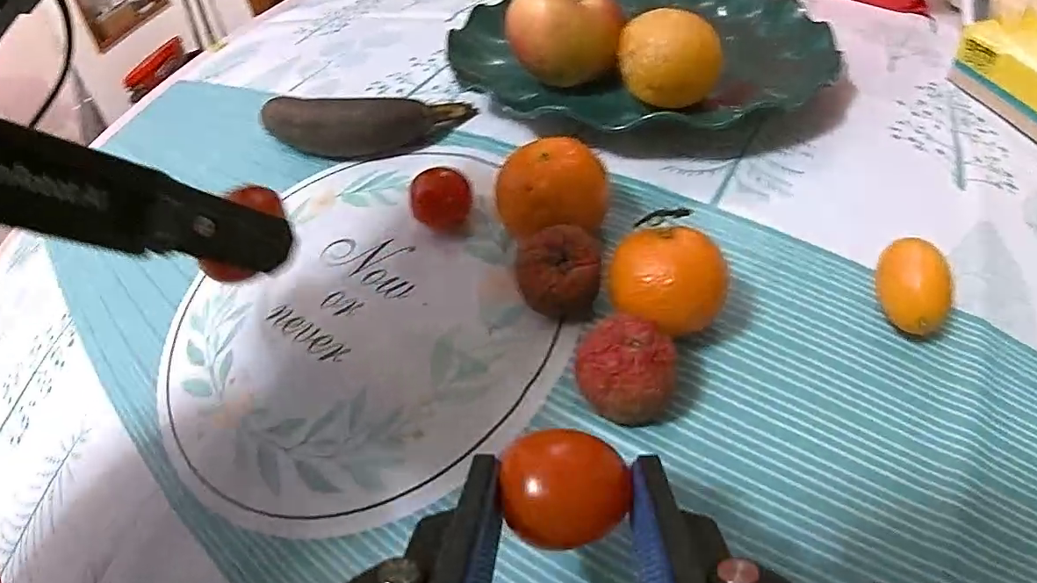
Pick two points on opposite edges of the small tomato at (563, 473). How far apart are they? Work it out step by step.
Real size ≈ 2.6 cm
Edges: (559, 429), (571, 548)
Size in the image = sqrt((571 - 559)^2 + (548 - 429)^2) = 120 px
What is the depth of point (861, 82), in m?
0.276
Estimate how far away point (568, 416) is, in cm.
17.0
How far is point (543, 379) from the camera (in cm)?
17.9
